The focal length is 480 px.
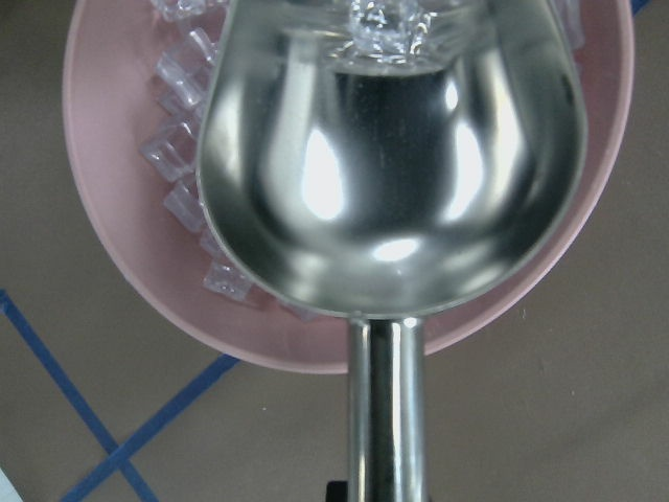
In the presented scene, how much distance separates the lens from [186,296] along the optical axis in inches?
7.74

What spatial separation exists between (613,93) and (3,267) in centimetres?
34.9

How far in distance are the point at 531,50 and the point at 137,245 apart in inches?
6.29

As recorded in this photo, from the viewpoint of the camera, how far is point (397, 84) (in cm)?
12.2

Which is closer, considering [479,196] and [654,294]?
[479,196]

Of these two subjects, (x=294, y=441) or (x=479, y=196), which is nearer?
(x=479, y=196)

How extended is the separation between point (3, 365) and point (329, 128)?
0.309m

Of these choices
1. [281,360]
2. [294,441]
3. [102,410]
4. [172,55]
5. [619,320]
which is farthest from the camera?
[102,410]

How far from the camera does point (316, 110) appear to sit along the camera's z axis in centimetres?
12.3

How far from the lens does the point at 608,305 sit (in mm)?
235

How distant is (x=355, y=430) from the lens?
0.106 meters

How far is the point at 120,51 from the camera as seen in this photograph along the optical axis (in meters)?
0.204

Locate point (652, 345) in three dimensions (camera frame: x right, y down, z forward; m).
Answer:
(0.152, 0.046, 0.231)

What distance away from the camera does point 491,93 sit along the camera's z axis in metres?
0.120

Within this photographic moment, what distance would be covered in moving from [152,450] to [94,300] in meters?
0.098

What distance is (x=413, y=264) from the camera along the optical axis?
11.8cm

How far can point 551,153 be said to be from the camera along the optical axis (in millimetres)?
123

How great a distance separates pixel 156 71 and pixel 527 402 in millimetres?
239

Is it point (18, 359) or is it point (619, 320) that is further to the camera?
point (18, 359)

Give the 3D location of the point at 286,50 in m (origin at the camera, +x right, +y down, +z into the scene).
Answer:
(-0.013, -0.051, 0.125)

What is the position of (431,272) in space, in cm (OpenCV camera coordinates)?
(2.3, 0.6, 11.7)

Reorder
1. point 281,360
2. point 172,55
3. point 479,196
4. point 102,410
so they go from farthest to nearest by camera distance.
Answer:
point 102,410 > point 172,55 > point 281,360 > point 479,196

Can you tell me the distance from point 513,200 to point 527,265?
0.130 feet
